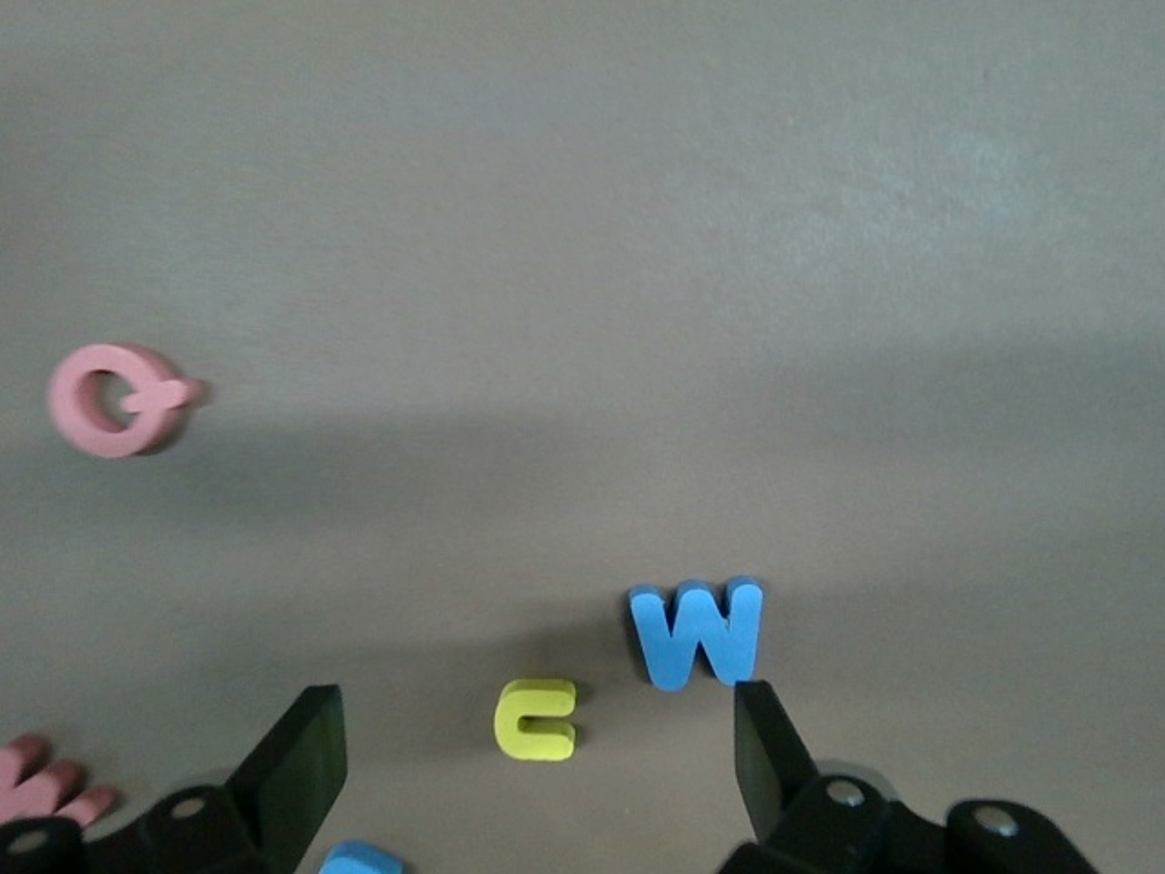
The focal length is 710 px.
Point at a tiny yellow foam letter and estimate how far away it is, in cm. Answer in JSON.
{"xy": [536, 718], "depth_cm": 21.9}
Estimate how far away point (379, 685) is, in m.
0.219
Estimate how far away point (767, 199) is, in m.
0.197
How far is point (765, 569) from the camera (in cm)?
21.2
